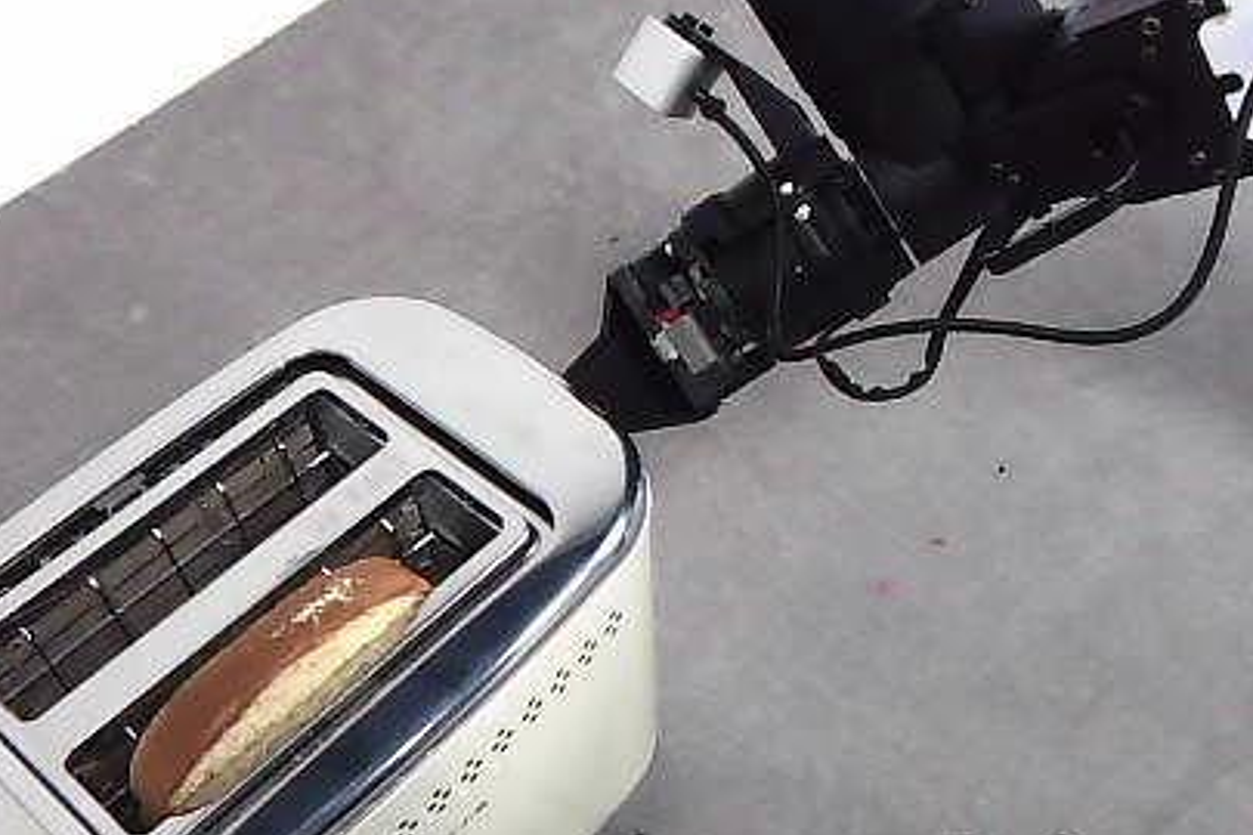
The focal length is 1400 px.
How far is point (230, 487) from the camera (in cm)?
45.9
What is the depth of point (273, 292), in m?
0.743
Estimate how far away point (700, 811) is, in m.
0.566
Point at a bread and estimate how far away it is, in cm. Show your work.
Location: (255, 691)
Edges: (137, 795), (399, 563)
Size in the image = √((399 − 137)² + (795 − 563)²) = 350 px
Real size ≈ 10.1 cm
Distance from the camera = focal length × real size / size in the image = 1400 × 10.1 / 350 = 40.4 cm
